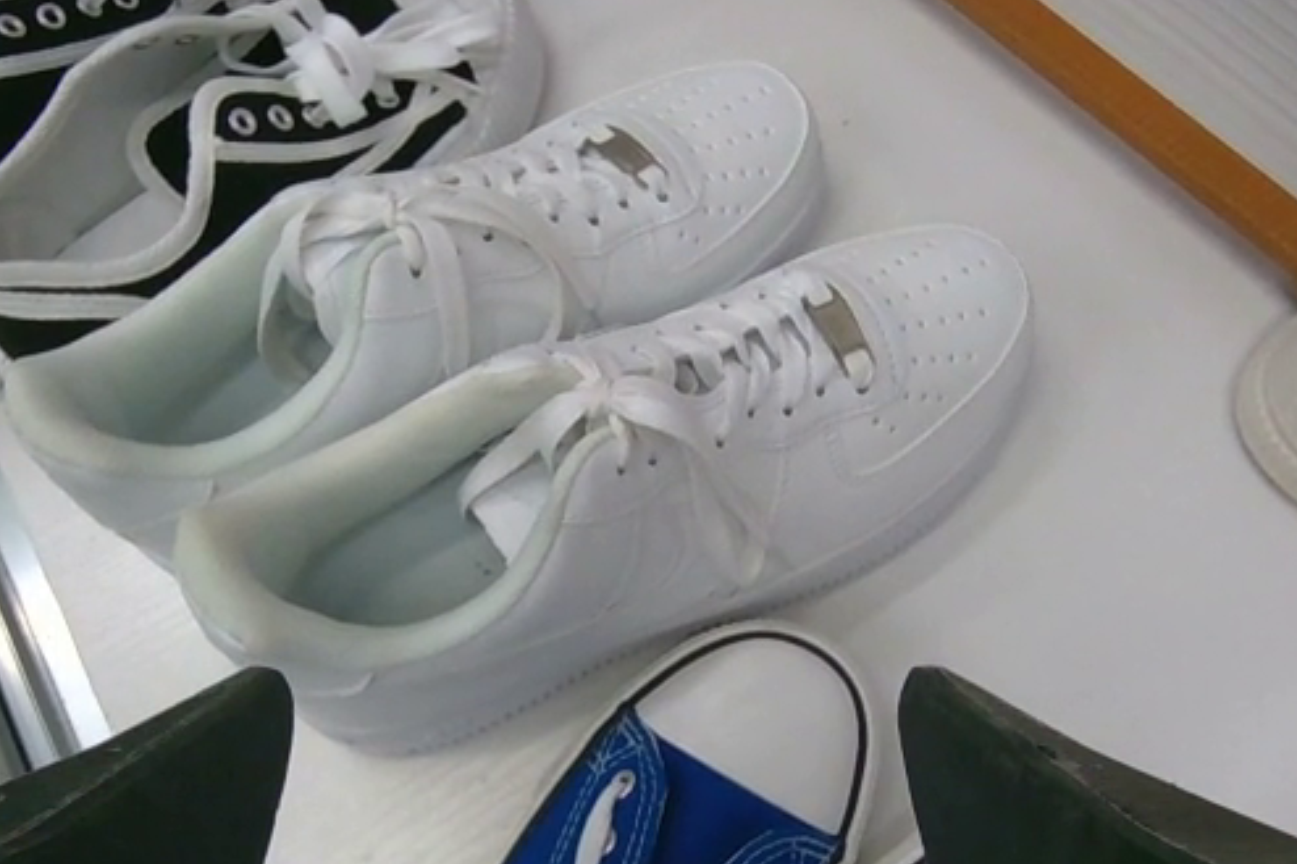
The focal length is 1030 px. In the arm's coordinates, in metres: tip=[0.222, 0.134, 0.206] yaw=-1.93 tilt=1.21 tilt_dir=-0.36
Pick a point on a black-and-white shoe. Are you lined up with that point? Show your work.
Black-and-white shoe: at (397, 66)
Spot straight below the gripper: (608, 809)
Gap right in the picture: about -0.073 m
Gap up in the picture: about 0.252 m
Picture right, in the arm's axes = (cos(yaw), sin(yaw)) = (cos(-1.93), sin(-1.93)) = (-0.352, -0.936)
Picture up, in the arm's axes = (-sin(yaw), cos(yaw)) = (0.936, -0.352)
Move = gap right * picture right + gap up * picture up = -0.073 * (-0.352, -0.936) + 0.252 * (0.936, -0.352) = (0.262, -0.020) m
Goal = tip + move = (0.222, 0.134) + (0.262, -0.020) = (0.484, 0.114) m
Distance to move = sqrt(0.262^2 + (-0.020)^2) = 0.263 m
Lined up (within 0.02 m)? 0.263 >= 0.02, so no
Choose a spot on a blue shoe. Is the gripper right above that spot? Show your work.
Blue shoe: at (683, 854)
Spot straight below the gripper: (608, 809)
Gap right in the picture: about 0.022 m
Gap up in the picture: about -0.012 m
Picture right, in the arm's axes = (cos(yaw), sin(yaw)) = (cos(-1.93), sin(-1.93)) = (-0.352, -0.936)
Picture up, in the arm's axes = (-sin(yaw), cos(yaw)) = (0.936, -0.352)
Move = gap right * picture right + gap up * picture up = 0.022 * (-0.352, -0.936) + (-0.012) * (0.936, -0.352) = (-0.019, -0.016) m
Goal = tip + move = (0.222, 0.134) + (-0.019, -0.016) = (0.203, 0.118) m
Distance to move = sqrt((-0.019)^2 + (-0.016)^2) = 0.025 m
Lined up (within 0.02 m)? 0.025 >= 0.02, so no
